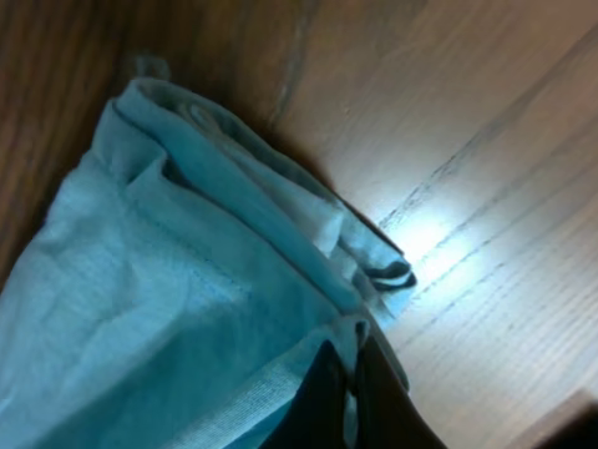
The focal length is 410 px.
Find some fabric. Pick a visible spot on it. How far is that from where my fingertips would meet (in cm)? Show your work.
Where the fingertips would meet: at (346, 371), depth ≈ 9.5 cm
Fabric: at (199, 266), depth ≈ 13.2 cm
Forward = object depth − fingertip depth = 13.2 − 9.5 = 3.7 cm
Right of the fingertips ≈ -4.8 cm
Down from the fingertips ≈ -2.1 cm
Distance = √(forward² + right² + down²) = √(3.7² + (-4.8)² + (-2.1)²) = 6.4 cm
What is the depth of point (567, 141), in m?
0.143
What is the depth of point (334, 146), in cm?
13.4
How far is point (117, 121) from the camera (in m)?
0.115
